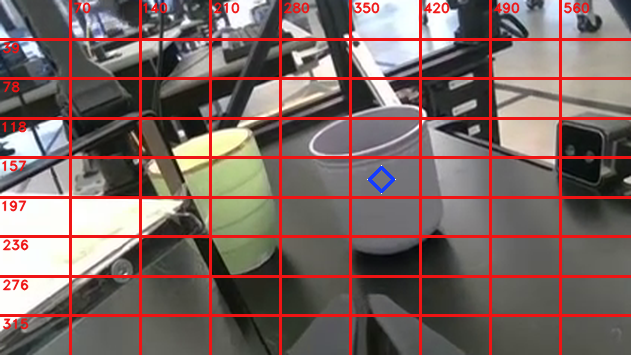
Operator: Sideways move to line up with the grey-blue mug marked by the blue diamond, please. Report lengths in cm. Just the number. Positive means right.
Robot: +3.2
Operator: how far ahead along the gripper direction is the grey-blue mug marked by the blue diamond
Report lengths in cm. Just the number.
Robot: 22.1
